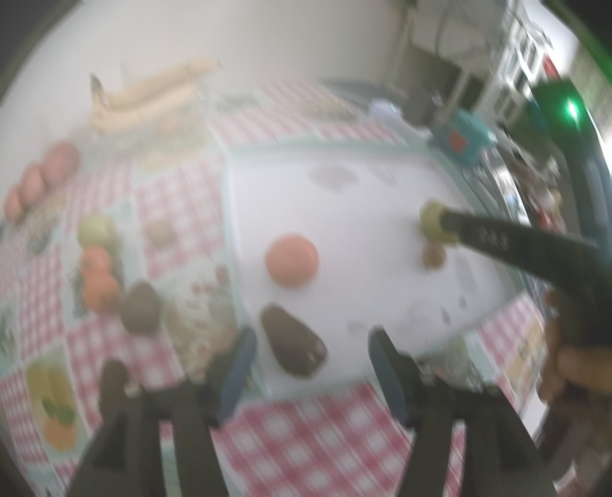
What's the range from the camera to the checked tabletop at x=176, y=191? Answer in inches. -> Approximately 8.4 inches.
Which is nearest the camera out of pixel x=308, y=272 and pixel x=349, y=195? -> Pixel x=308, y=272.
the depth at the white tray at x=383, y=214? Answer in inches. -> Approximately 9.2 inches.
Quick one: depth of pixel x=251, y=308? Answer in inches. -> Approximately 6.7 inches.
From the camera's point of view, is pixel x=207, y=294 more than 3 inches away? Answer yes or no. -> Yes.
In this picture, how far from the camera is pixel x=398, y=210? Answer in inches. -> Approximately 9.5 inches.
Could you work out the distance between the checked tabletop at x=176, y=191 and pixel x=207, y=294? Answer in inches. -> Approximately 5.0 inches.
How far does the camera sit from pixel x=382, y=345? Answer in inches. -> Approximately 3.7 inches.
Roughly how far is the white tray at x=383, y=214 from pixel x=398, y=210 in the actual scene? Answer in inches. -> Approximately 0.9 inches.
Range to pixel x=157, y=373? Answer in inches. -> Approximately 5.5 inches.
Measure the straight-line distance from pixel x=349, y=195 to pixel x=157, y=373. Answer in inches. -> Approximately 9.6 inches.
